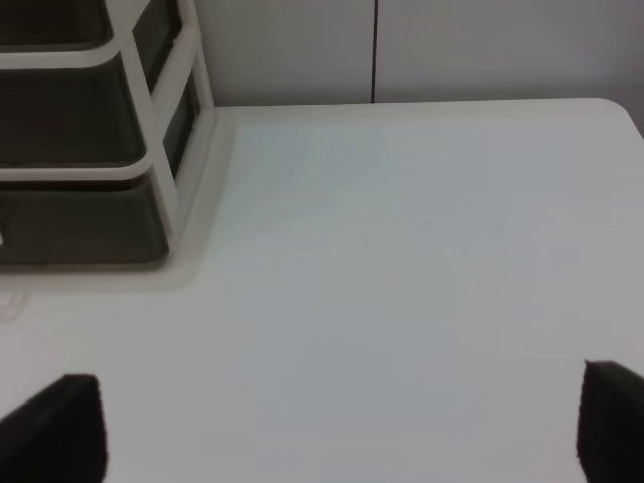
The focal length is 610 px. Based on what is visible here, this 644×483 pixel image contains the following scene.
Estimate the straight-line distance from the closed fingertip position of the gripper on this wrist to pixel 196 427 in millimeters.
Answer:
296

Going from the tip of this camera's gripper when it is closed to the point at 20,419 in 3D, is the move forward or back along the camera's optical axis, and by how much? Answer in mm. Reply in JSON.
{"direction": "back", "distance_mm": 24}

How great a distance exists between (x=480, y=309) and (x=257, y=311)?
0.164 m

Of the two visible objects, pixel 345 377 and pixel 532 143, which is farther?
pixel 532 143

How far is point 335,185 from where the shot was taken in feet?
1.781

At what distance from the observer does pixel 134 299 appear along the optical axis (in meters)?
0.461

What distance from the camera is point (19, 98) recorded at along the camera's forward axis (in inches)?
14.77

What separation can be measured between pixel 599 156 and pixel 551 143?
43 mm

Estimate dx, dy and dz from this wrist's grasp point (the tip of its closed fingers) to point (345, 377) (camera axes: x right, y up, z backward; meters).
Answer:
(0.012, -0.061, -0.293)

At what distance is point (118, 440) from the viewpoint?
0.113 meters

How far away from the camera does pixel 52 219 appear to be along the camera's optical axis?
0.449 metres

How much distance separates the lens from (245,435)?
38.6 centimetres

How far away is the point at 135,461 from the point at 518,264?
0.309 metres

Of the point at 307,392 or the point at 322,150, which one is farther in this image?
the point at 322,150

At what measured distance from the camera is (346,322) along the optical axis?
444mm

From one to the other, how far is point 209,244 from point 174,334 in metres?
0.088

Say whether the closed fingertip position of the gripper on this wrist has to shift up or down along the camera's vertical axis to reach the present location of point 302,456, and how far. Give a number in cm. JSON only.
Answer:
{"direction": "down", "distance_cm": 10.1}

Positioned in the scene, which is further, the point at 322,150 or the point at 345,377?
the point at 322,150

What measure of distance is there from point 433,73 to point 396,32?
6.2cm

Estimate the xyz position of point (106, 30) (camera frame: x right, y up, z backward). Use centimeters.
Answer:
(-12.4, 12.0, -35.2)

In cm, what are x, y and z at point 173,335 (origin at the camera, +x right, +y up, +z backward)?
(-10.7, -6.6, -43.8)

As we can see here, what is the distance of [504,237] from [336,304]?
15.3cm

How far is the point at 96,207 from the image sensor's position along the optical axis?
17.27 inches

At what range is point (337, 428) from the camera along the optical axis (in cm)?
38.8

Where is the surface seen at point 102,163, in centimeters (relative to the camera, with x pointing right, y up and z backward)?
(-14.7, 5.2, -40.8)
